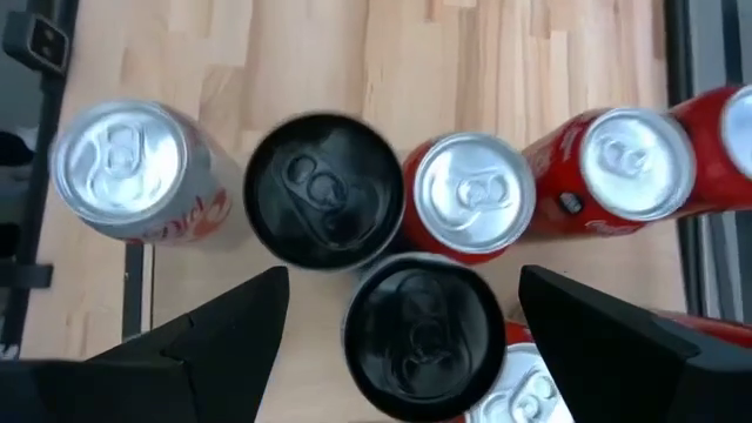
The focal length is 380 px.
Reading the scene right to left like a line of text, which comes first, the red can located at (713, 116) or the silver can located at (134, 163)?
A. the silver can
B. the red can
B.
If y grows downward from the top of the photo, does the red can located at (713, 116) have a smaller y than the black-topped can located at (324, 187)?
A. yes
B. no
A.
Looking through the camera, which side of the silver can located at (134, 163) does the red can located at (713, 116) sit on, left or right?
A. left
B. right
B.
